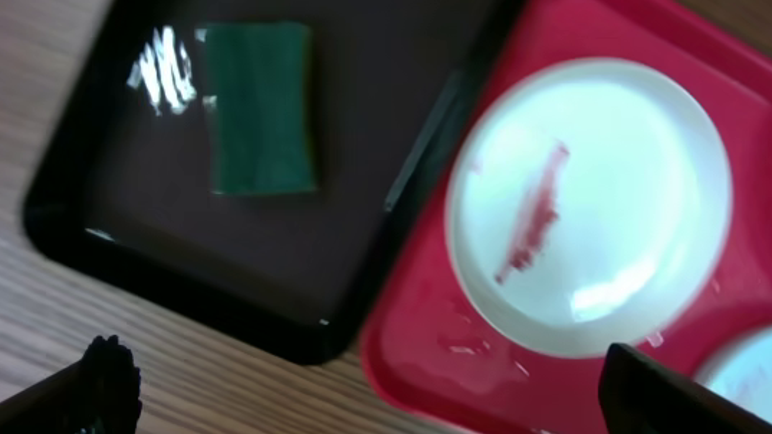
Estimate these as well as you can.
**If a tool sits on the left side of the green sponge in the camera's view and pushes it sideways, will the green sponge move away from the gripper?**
no

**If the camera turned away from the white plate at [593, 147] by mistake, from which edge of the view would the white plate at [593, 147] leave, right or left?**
right

